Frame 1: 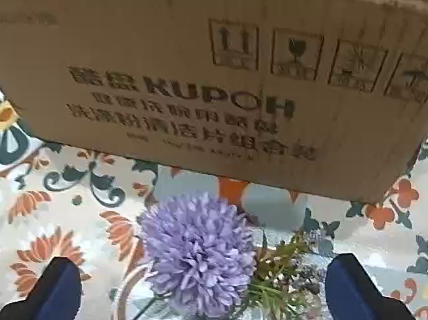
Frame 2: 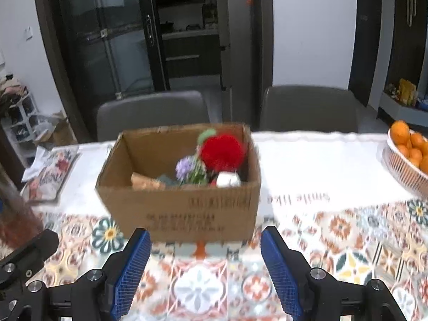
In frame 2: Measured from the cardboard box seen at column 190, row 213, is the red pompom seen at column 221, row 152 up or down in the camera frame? Up.
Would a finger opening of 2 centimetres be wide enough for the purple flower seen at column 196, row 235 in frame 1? No.
